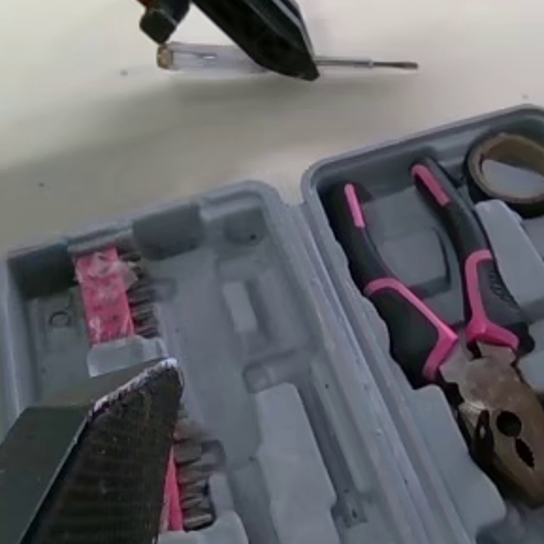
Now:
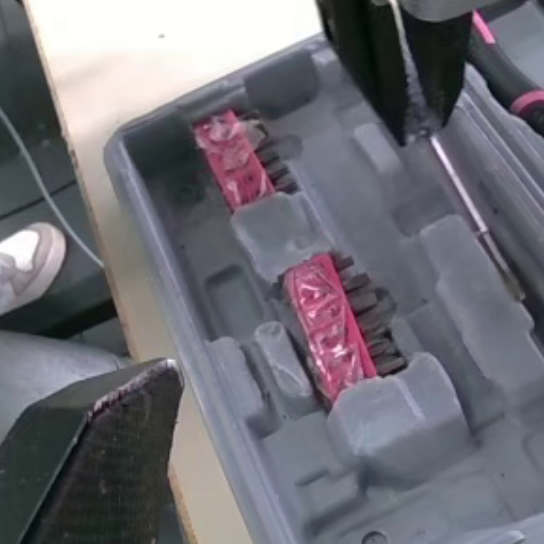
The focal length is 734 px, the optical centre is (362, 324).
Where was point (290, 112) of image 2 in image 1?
[174, 255]
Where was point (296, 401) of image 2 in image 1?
hidden
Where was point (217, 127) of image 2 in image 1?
[96, 262]
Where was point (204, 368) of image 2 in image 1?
hidden
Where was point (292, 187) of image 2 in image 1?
[152, 331]
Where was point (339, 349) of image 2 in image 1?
hidden
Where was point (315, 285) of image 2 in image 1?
hidden
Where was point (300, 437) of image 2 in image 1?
out of view
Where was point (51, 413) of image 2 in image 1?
on the gripper
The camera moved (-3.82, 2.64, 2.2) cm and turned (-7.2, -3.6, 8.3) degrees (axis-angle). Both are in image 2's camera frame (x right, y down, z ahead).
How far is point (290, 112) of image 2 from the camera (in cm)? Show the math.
Same point in image 1: (174, 255)
Lens distortion: small
With the camera's turn undone = (174, 255) rotated by (7.2, 3.6, -8.3) degrees = (205, 187)
Disparity in x = 205 - 290 = -85 px
Pixels from centre = 205 - 362 = -157 px
Depth = (focal length * move right - pixels from centre * move ahead) / disparity = (734 * (-3.82) - (-157) * 2.2) / (-85) = (-2803.88 - (-345.4)) / (-85) = -2458.48 / (-85) = 28.9 cm
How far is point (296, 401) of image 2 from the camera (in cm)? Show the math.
Same point in image 1: hidden, so can't triangulate
Depth by eye: about 22.1 cm
